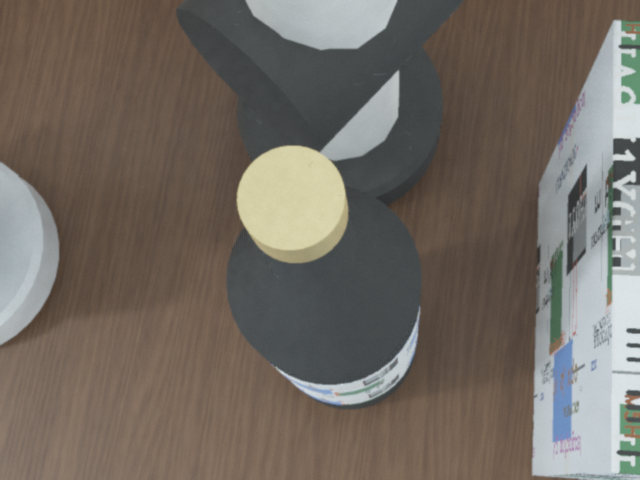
Input: From the camera's point of view, is the bottle at (324, 280) or the spot at pixel (566, 193) farther away?
Output: The spot at pixel (566, 193), by depth.
Input: how far away is the spot at pixel (566, 193) from the spot at pixel (91, 337)
Output: They're about 283 millimeters apart.
Input: Could you figure out which of the spot at pixel (65, 356) and the spot at pixel (596, 86) is farther away?
Output: The farther one is the spot at pixel (65, 356).
Input: Compare the depth of the spot at pixel (339, 207) and the spot at pixel (91, 337). Which is farther?
Output: The spot at pixel (91, 337) is more distant.
Input: If you measured straight from the bottle at (324, 280) to the spot at pixel (499, 437) with a ruler, what would you get?
Output: About 268 millimeters.
Input: From where this photo was taken, how far away is the spot at pixel (537, 345)?
Output: Maybe 551 millimeters.
Input: Estimate how far from the lens the spot at pixel (499, 437) is.
Output: Roughly 551 millimeters.
